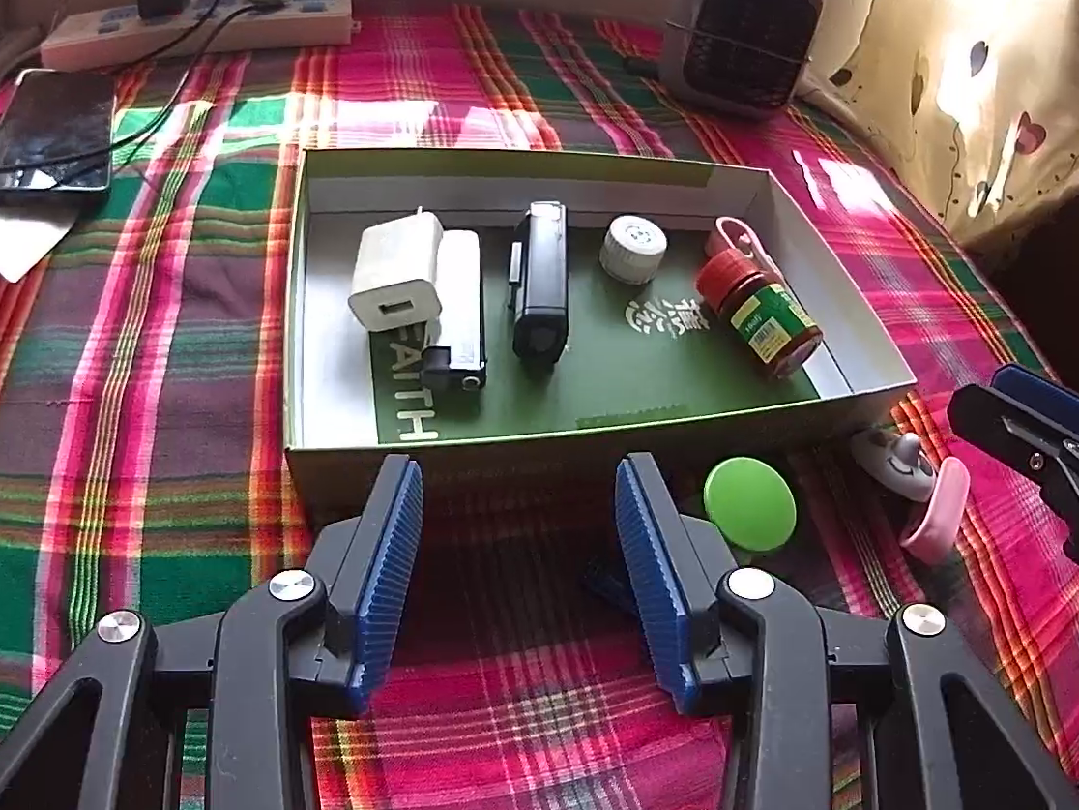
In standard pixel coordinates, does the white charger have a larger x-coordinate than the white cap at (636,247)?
no

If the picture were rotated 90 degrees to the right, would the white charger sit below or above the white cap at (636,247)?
above

